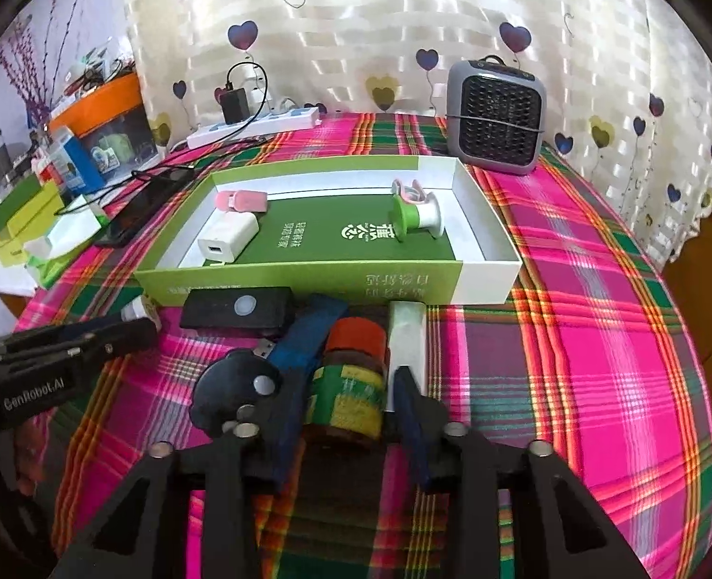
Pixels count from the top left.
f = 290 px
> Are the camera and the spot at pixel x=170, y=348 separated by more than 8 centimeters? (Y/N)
Y.
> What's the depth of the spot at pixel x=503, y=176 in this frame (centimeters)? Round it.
Somewhere near 29 centimeters.
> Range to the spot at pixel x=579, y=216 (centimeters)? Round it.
The camera is 24 centimeters from the spot at pixel x=579, y=216.
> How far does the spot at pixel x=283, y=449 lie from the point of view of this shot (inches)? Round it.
Maybe 3 inches.
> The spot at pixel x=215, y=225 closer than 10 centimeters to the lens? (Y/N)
N.
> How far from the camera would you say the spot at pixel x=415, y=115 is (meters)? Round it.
Maybe 0.49 meters.
